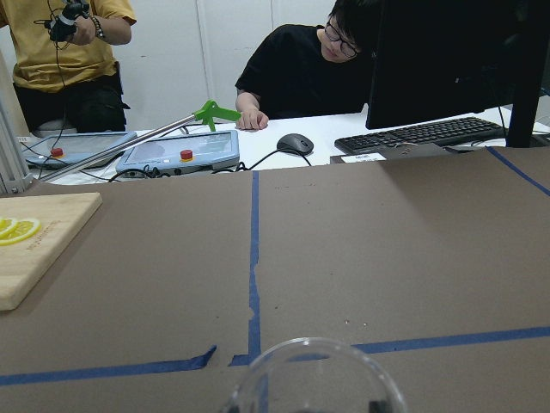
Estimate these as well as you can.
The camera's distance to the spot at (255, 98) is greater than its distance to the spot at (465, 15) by 0.787 meters.
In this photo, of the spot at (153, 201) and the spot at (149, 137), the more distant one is the spot at (149, 137).
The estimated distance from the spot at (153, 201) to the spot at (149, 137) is 0.484 meters.
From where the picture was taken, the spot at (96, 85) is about 1.552 meters away.
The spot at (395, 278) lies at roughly 0.400 meters from the camera.
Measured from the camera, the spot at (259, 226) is 0.510 meters away.
